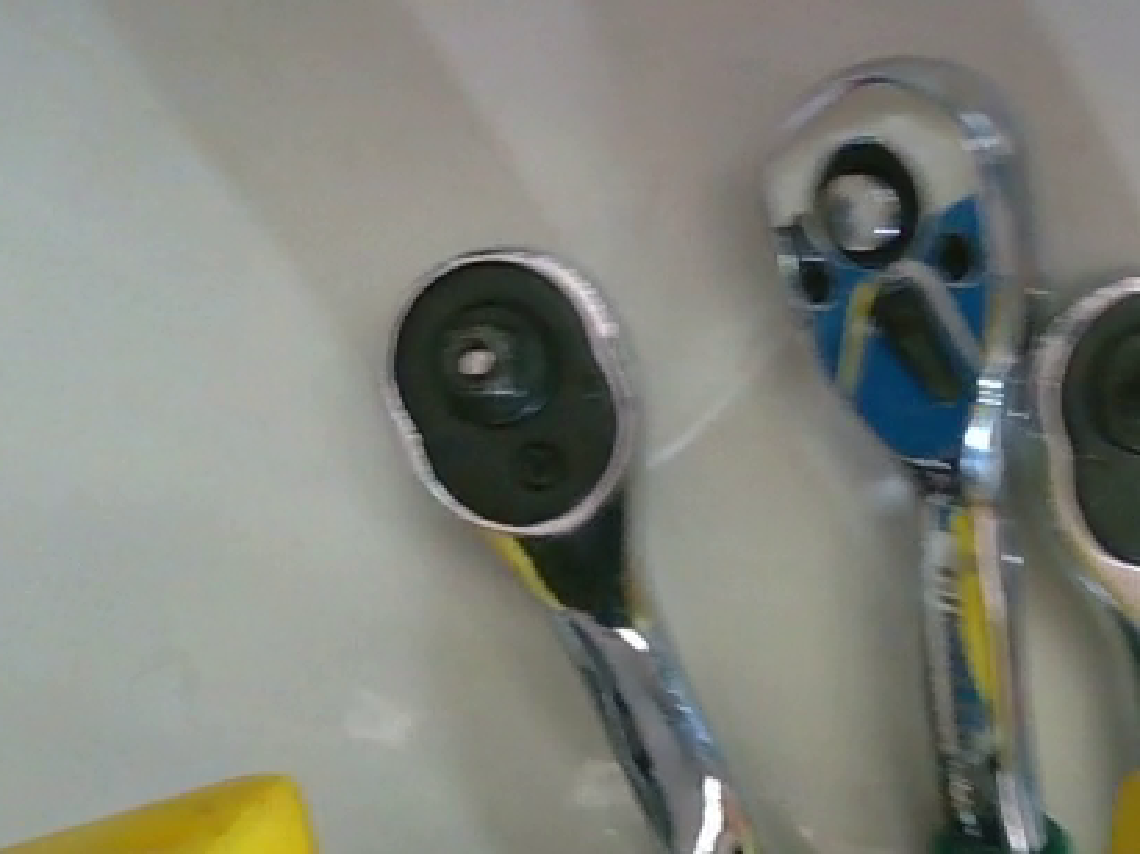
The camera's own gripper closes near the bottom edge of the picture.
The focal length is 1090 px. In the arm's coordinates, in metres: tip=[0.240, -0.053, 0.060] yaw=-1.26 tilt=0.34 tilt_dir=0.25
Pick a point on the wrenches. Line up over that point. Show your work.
Wrenches: at (913, 431)
Spot straight below the gripper: (703, 676)
Error right in the image: about 0.024 m
Error up in the image: about 0.031 m
Image right, in the arm's axes = (cos(yaw), sin(yaw)) = (cos(-1.26), sin(-1.26)) = (0.306, -0.952)
Image up, in the arm's axes = (-sin(yaw), cos(yaw)) = (0.952, 0.306)
Move = error right * image right + error up * image up = 0.024 * (0.306, -0.952) + 0.031 * (0.952, 0.306) = (0.037, -0.013) m
Goal = tip + move = (0.240, -0.053) + (0.037, -0.013) = (0.277, -0.066) m
Length of the move = sqrt(0.037^2 + (-0.013)^2) = 0.039 m
Lined up to begin with (within 0.02 m)? 0.039 >= 0.02, so no
